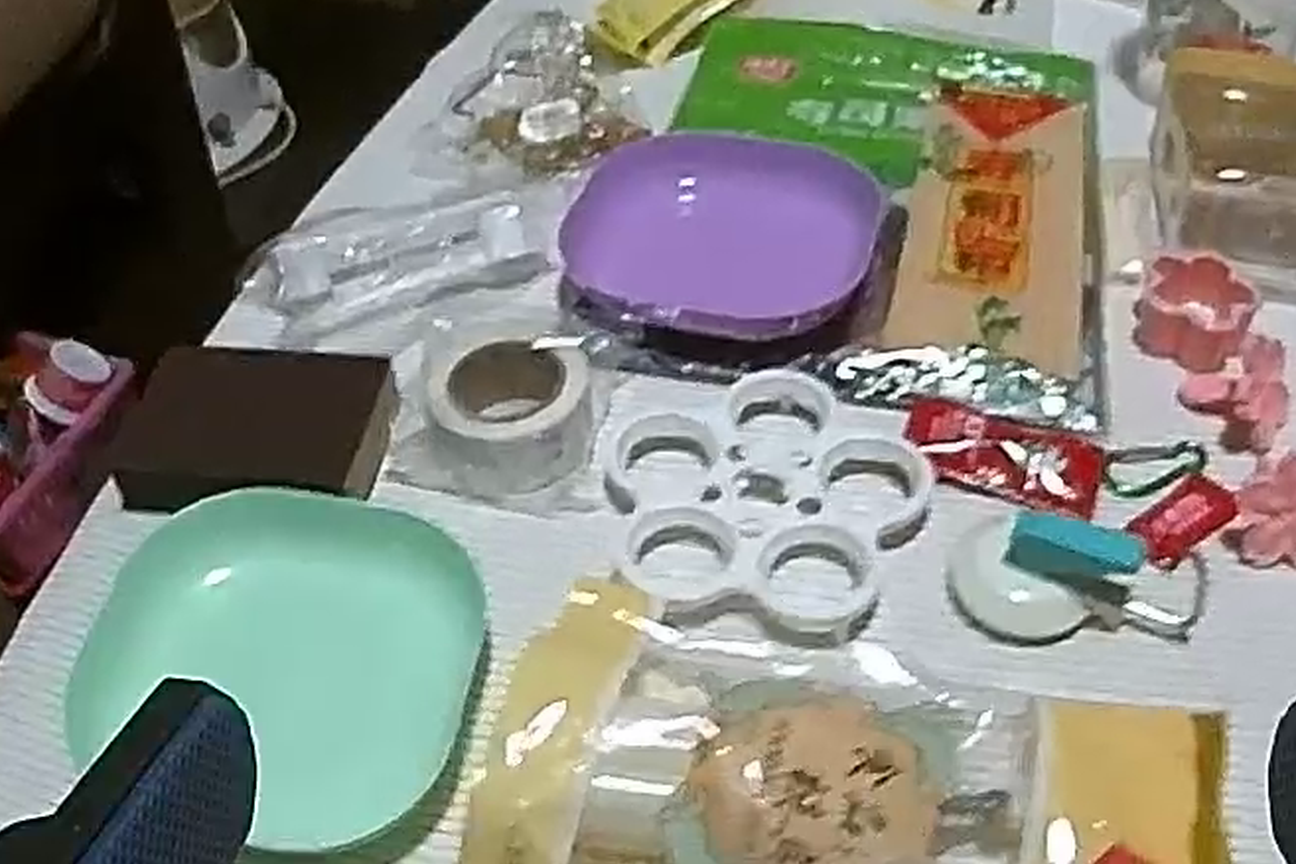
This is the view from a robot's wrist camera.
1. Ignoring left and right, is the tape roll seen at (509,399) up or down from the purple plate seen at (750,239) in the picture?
Down
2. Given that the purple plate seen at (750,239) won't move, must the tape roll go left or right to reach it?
Right
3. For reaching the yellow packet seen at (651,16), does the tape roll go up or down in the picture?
Up
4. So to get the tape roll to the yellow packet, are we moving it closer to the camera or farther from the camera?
Farther
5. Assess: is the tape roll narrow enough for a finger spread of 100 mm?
Yes
